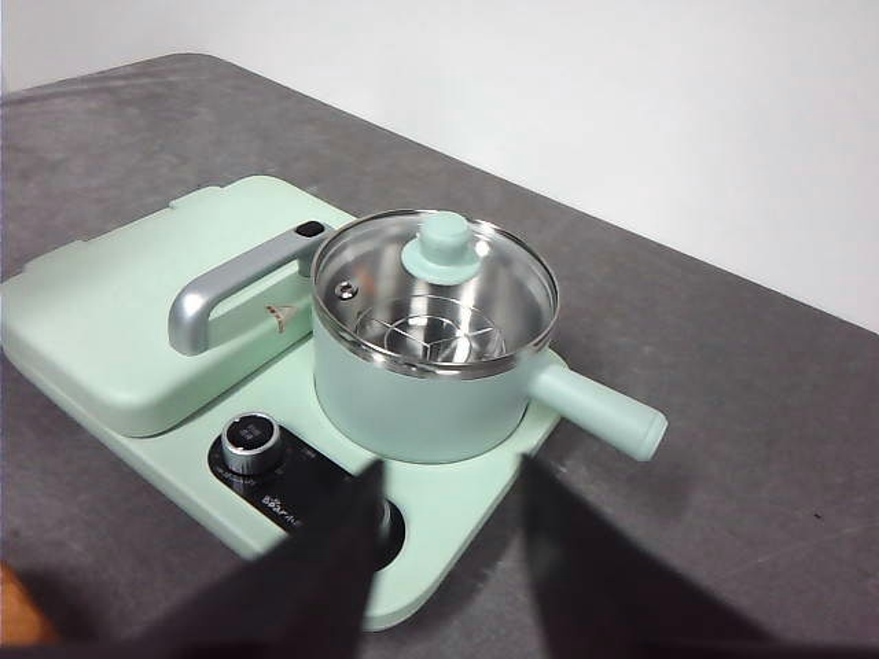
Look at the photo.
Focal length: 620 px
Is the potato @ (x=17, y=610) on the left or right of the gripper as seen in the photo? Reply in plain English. Left.
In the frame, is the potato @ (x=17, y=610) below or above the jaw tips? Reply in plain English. The potato @ (x=17, y=610) appears below the jaw tips in the frame.
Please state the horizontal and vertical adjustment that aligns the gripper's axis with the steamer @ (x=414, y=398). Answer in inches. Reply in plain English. Move the gripper 0.8 in to the left and 3.6 in down.
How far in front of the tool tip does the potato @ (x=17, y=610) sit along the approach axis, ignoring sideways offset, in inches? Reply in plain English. Roughly 5.0 in ahead of the tips.
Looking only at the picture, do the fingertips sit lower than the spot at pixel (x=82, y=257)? Yes.
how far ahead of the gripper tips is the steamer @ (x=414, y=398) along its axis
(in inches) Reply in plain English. About 8.1 in.
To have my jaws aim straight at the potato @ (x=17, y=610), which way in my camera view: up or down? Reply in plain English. Nudge it down.
